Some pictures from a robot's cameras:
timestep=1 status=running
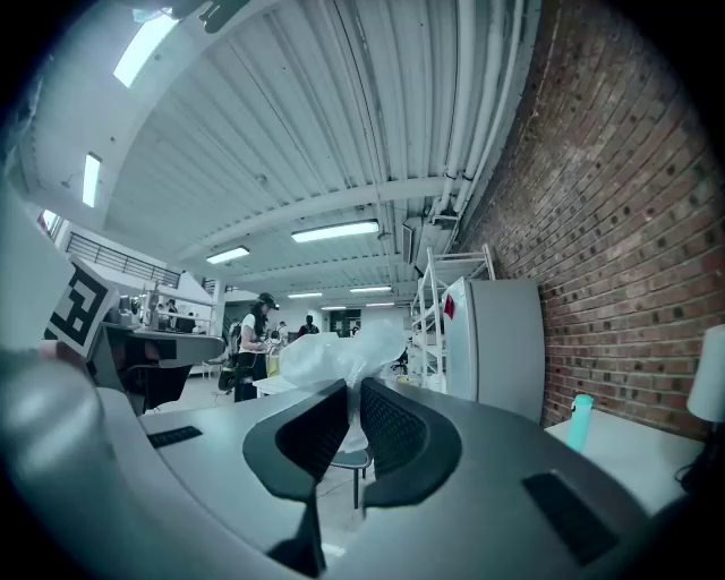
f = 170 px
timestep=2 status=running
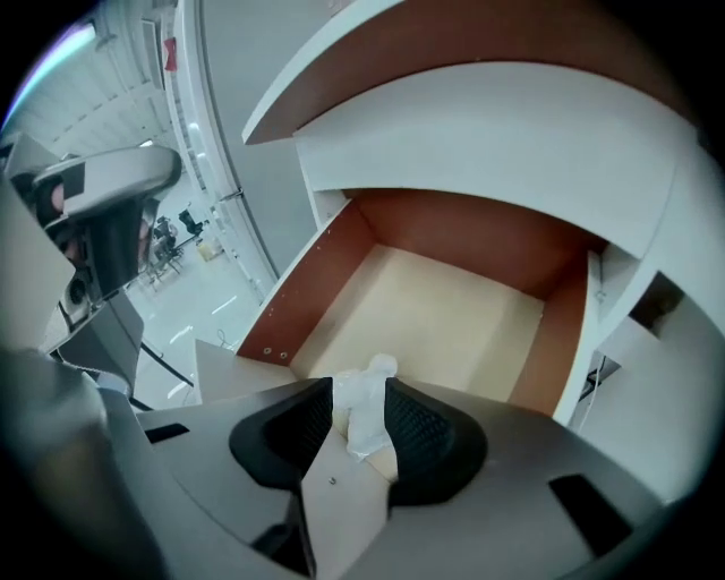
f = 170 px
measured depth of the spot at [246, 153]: 0.3 m
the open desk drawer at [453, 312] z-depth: 0.2 m
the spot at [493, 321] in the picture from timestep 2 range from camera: 0.2 m
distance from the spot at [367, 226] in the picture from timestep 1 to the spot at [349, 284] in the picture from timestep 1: 2.7 m
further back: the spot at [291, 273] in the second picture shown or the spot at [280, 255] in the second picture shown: The spot at [280, 255] in the second picture shown
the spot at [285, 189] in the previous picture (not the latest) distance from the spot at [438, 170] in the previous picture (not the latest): 1.8 m
